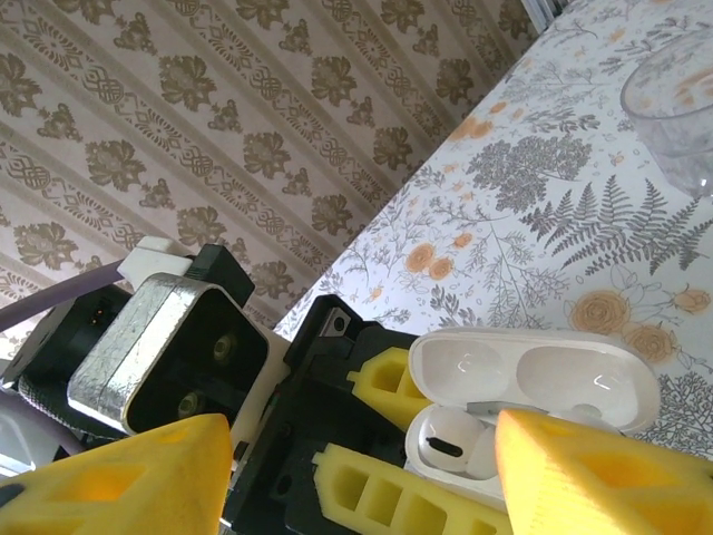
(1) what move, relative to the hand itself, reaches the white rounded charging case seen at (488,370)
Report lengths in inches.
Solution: right 1.2 inches, up 0.1 inches, forward 0.7 inches
